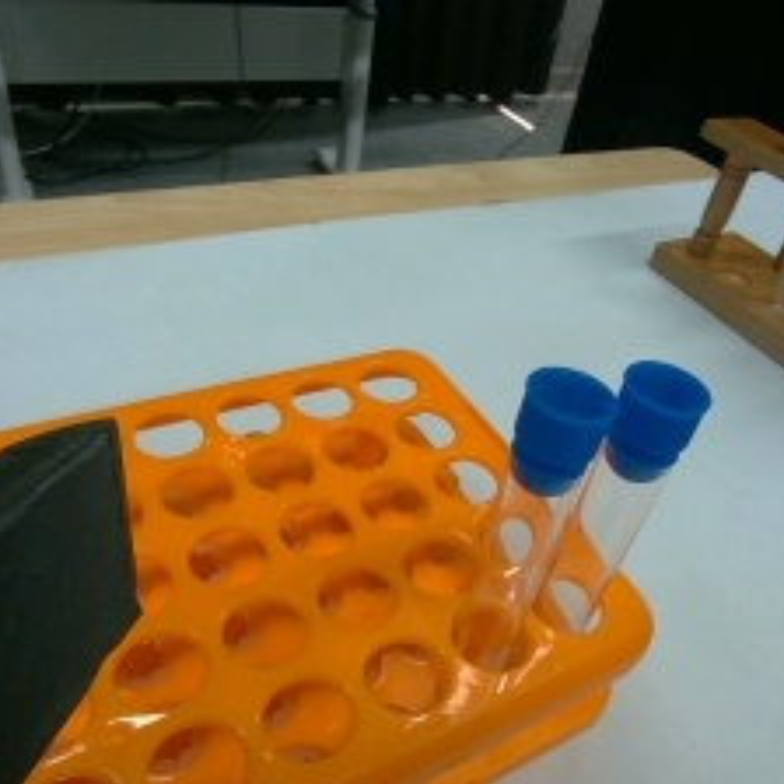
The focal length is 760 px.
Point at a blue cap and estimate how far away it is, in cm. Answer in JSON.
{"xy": [663, 400], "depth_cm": 13.7}
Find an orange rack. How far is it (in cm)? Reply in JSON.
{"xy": [288, 715], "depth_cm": 15.5}
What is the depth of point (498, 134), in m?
2.358
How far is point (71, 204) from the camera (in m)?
0.422
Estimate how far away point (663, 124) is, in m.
1.344
